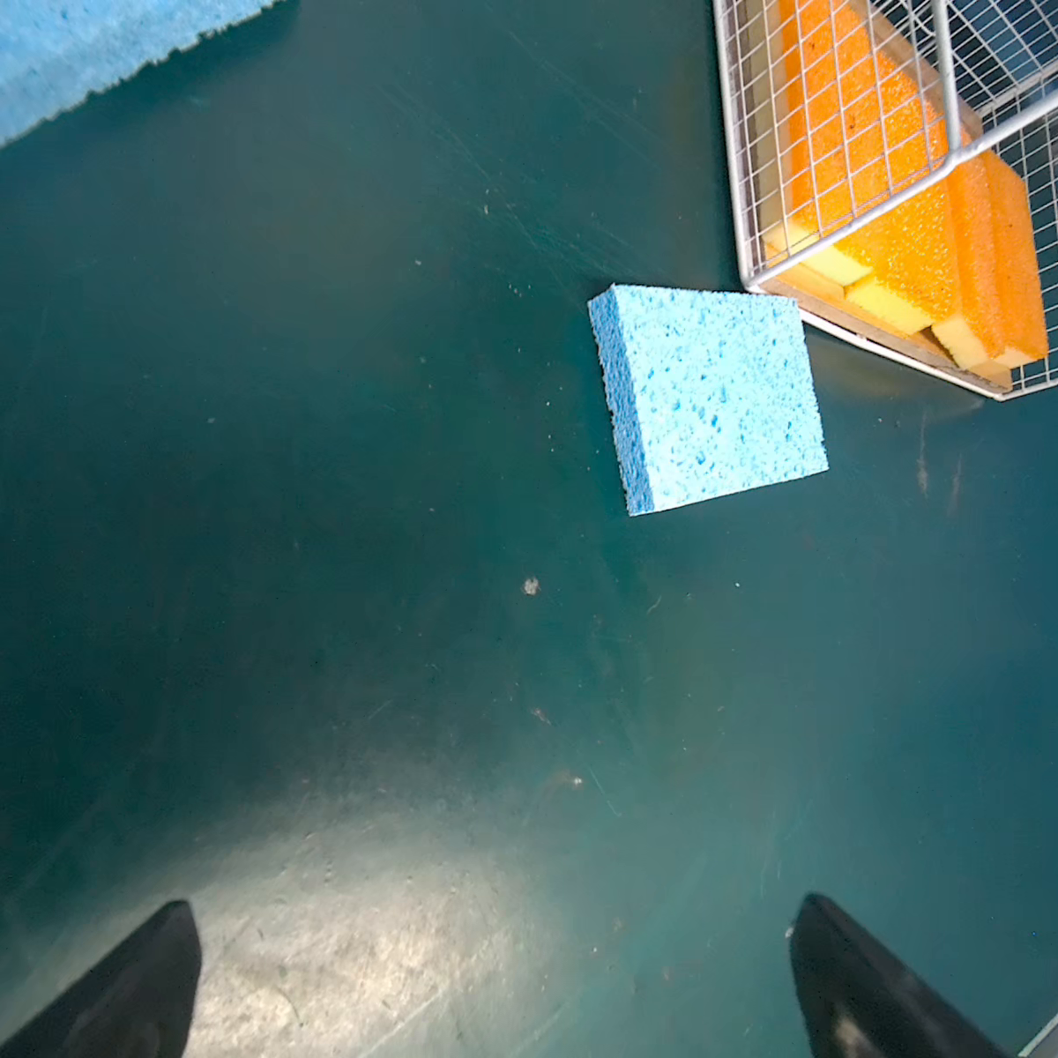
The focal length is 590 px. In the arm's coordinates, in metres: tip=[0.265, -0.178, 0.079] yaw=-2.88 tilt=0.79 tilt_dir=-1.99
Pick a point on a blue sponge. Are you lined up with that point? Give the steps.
Blue sponge: at (714, 408)
Where the gripper would land if lowered straight down: (342, 821)
Error right in the image ≈ 0.136 m
Error up in the image ≈ 0.126 m
Image right, in the arm's axes = (cos(yaw), sin(yaw)) = (cos(-2.88), sin(-2.88)) = (-0.966, -0.259)
Image up, in the arm's axes = (-sin(yaw), cos(yaw)) = (0.259, -0.966)
Move = error right × image right + error up × image up = 0.136 × (-0.966, -0.259) + 0.126 × (0.259, -0.966) = (-0.099, -0.157) m
New position = tip + move = (0.265, -0.178) + (-0.099, -0.157) = (0.166, -0.335) m
Distance to move = √((-0.099)² + (-0.157)²) = 0.186 m
Lined up (within 0.02 m)? 0.186 ≥ 0.02, so no
